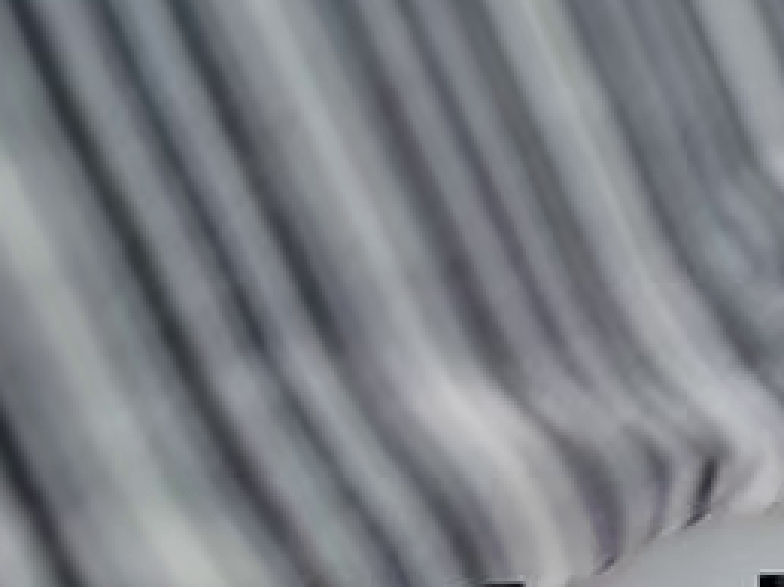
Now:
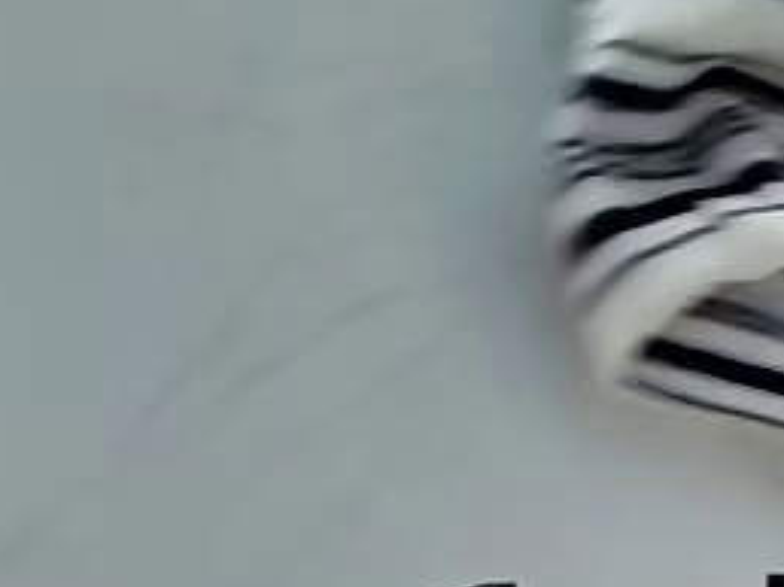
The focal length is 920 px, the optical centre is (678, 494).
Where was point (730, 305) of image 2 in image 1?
moved
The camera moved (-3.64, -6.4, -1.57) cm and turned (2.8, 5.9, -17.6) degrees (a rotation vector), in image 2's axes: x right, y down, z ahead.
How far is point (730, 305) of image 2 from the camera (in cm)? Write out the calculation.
Match in image 1: it moved, so can't triangulate
Estimated depth ~ 14.0 cm
